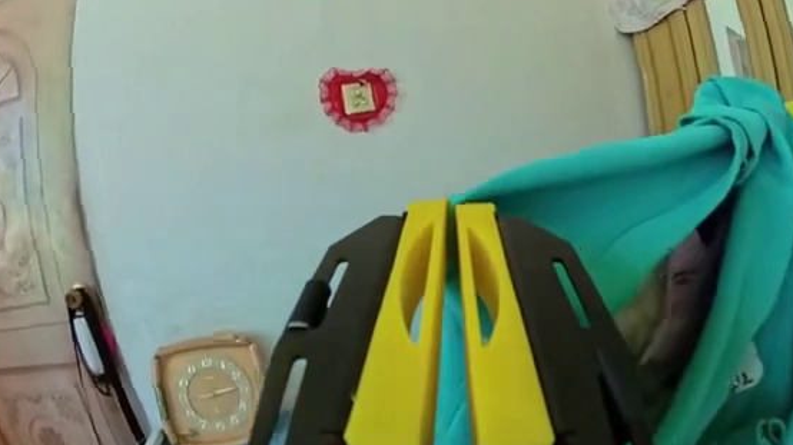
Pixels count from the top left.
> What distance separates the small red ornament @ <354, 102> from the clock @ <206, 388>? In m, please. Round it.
1.2
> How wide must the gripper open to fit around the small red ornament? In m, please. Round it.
0.3
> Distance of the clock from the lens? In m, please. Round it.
1.2
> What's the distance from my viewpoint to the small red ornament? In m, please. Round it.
1.4
